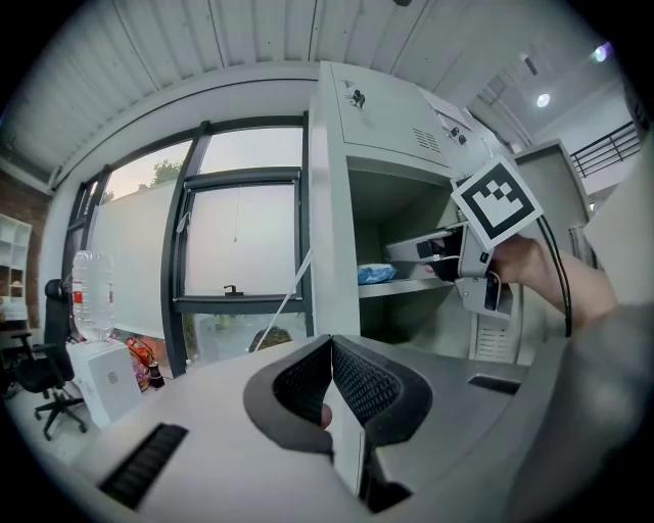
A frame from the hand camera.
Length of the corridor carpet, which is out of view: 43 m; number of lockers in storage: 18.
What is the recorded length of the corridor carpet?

43 m

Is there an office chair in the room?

Yes, there is an office chair on the left side of the room.

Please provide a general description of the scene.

The photo shows an indoor space with large dark-framed windows and a pale cabinet with open shelves. A person's hand holds a device bearing a square marker near the cabinet, while the jaws of a gripper appear in the foreground. A large water bottle stands on a white unit to the left.

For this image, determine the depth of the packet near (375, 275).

Approx. 262 mm.

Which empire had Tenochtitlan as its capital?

The Aztec Empire

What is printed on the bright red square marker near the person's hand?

The marker is black and white, not red; it bears a blocky pattern.

